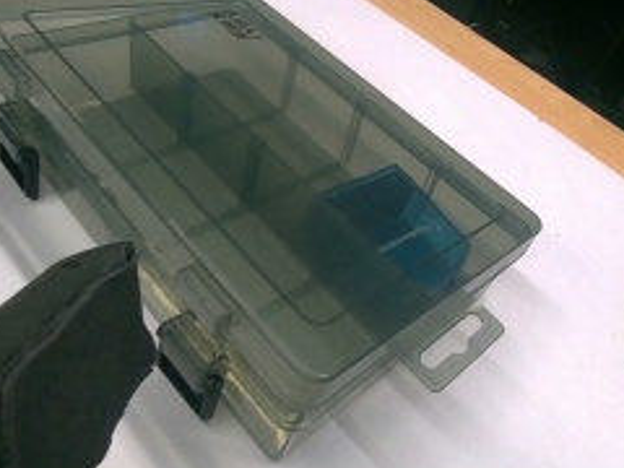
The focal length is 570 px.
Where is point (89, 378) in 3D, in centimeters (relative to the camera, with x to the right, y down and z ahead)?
(-2.9, 1.9, 7.6)

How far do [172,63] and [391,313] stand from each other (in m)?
0.155

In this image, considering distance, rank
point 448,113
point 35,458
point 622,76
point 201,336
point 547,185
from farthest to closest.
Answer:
point 622,76, point 448,113, point 547,185, point 201,336, point 35,458

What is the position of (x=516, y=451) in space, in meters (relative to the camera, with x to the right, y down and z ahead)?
(0.075, 0.080, 0.204)

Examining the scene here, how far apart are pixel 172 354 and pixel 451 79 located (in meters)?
0.284

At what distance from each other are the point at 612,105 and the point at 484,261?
75.95 inches

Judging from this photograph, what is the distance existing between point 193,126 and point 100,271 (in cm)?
18.8

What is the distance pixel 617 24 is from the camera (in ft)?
4.456

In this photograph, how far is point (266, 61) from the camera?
302 mm

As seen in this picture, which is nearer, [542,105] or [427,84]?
[427,84]

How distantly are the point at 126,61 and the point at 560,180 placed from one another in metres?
0.247

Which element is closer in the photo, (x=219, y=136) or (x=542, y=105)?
(x=219, y=136)

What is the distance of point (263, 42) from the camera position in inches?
11.64

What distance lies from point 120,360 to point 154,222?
94 millimetres

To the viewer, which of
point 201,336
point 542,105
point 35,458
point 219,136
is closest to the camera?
point 35,458

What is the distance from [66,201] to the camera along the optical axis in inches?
9.11

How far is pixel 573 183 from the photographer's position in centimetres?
32.7

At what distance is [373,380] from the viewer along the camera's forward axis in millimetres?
191

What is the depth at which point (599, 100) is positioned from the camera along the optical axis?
1.827 metres

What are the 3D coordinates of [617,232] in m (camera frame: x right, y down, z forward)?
(0.170, -0.001, 0.304)

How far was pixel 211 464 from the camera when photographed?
180 millimetres

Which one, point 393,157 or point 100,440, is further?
point 393,157

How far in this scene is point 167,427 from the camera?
18.5 centimetres
